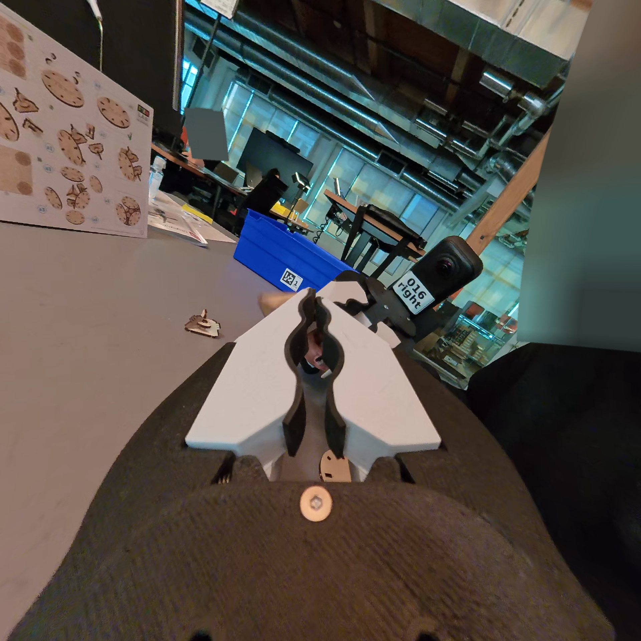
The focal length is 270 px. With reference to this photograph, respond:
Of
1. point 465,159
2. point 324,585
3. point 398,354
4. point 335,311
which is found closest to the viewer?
point 324,585

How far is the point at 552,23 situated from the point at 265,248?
2.808 meters

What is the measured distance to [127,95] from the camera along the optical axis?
1.056ft

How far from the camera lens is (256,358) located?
0.293 feet

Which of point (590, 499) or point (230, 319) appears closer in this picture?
point (590, 499)

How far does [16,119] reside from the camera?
237 millimetres

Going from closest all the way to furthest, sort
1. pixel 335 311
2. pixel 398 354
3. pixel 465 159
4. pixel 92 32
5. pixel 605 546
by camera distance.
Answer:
pixel 398 354 < pixel 335 311 < pixel 605 546 < pixel 92 32 < pixel 465 159

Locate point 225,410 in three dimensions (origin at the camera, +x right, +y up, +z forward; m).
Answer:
(-0.025, -0.024, 0.072)

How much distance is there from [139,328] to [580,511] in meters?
0.355

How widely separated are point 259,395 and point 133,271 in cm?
29.9

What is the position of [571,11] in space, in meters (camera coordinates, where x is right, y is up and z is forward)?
(1.666, 2.049, 1.784)

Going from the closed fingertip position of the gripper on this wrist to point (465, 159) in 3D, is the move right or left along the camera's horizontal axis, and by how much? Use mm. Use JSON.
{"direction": "right", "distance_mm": 2216}

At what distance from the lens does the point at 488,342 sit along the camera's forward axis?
476.2cm

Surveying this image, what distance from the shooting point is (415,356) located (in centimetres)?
391.7

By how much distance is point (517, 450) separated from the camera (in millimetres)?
246

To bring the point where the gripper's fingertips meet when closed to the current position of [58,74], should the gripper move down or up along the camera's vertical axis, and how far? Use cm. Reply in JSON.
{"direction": "up", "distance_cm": 22.1}

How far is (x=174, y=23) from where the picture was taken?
381 millimetres

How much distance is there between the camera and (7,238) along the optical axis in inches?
9.03

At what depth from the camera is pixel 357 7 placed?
3206 millimetres

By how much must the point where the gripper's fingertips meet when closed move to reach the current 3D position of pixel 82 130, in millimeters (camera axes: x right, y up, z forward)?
(-253, 188, 133)

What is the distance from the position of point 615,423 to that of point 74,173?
54.5cm

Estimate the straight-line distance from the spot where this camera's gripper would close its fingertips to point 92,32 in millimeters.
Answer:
404

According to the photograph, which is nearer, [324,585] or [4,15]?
[324,585]

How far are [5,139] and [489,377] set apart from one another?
56.7 centimetres

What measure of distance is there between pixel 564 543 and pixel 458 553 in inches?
8.82

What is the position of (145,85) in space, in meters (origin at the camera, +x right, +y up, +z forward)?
(-0.232, 0.311, 0.357)
